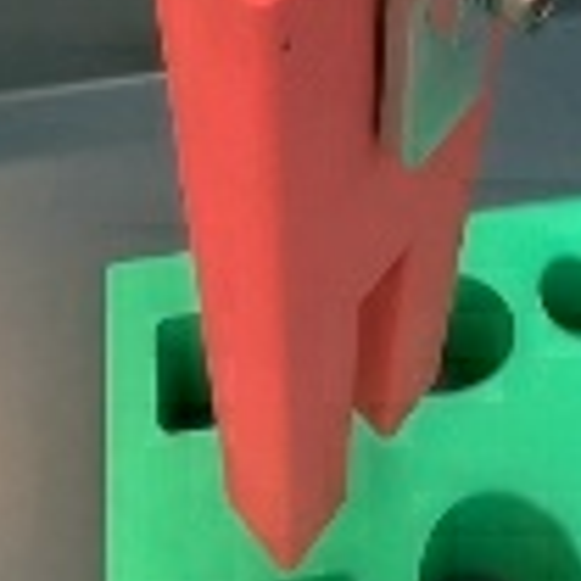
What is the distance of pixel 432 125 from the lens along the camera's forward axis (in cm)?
13.7

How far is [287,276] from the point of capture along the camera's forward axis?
0.14 m

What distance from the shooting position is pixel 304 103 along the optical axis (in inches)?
4.68

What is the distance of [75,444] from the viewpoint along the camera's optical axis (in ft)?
1.12

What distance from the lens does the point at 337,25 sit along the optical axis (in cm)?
11.5

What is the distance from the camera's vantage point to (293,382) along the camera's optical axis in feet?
0.55

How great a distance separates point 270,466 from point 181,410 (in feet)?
0.51

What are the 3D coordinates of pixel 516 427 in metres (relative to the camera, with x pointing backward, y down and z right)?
(-0.288, 0.034, 0.075)

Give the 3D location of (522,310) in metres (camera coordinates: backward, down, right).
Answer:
(-0.308, 0.005, 0.082)

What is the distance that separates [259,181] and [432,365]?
0.12 metres

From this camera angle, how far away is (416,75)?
4.90 inches

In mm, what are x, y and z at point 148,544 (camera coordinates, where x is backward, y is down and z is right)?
(-271, 58, -43)

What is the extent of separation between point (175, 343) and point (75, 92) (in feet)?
0.50

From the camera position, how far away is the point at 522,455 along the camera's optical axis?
284 mm

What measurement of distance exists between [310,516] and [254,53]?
0.12 metres

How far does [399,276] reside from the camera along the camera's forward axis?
0.18 m
